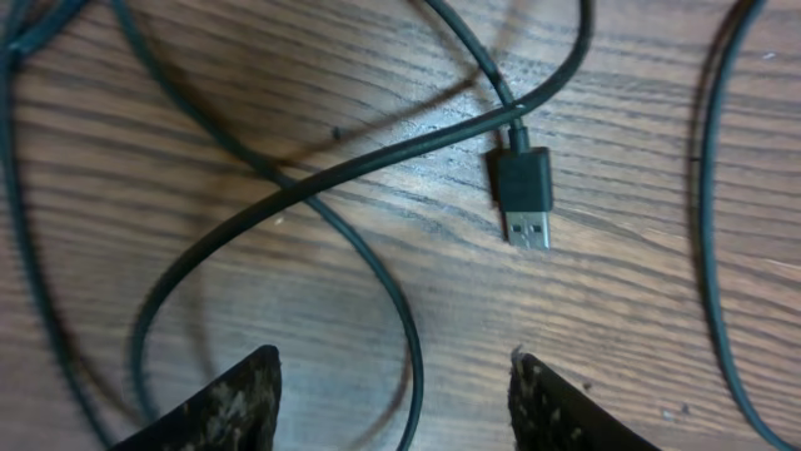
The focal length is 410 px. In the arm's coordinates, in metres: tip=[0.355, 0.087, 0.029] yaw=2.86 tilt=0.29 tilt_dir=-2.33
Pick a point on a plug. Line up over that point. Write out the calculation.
Plug: at (521, 168)
Where the gripper would land: (383, 309)
Error right in the image ~ 0.038 m
Error up in the image ~ 0.045 m
Image right, in the arm's axes = (cos(yaw), sin(yaw)) = (cos(2.86), sin(2.86)) = (-0.961, 0.278)
Image up, in the arm's axes = (-sin(yaw), cos(yaw)) = (-0.278, -0.961)
Move = error right * image right + error up * image up = 0.038 * (-0.961, 0.278) + 0.045 * (-0.278, -0.961) = (-0.049, -0.033) m
New position = tip + move = (0.355, 0.087) + (-0.049, -0.033) = (0.306, 0.054) m
Distance to move = sqrt((-0.049)**2 + (-0.033)**2) = 0.059 m
Lined up before the move (within 0.02 m)? 0.059 >= 0.02, so no
